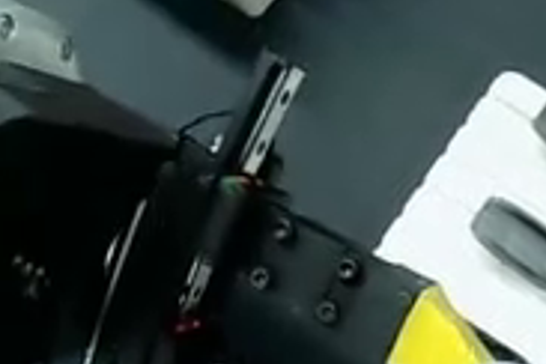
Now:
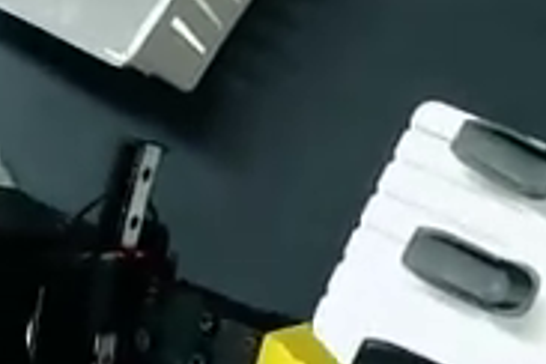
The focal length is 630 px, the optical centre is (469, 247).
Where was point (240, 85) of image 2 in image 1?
[312, 19]
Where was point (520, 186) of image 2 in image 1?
out of view
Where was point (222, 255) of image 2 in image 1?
hidden
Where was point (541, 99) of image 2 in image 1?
out of view
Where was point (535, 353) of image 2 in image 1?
out of view
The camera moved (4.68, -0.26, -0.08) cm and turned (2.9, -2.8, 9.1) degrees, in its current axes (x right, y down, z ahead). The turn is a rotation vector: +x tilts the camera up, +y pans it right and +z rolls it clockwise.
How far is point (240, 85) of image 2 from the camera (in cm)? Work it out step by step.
Same point in image 1: (312, 19)
Lens distortion: too large to triangulate
Depth by eye ≈ 37.2 cm
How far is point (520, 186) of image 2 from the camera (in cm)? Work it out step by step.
Same point in image 1: out of view, so can't triangulate
Depth by eye ≈ 30.4 cm
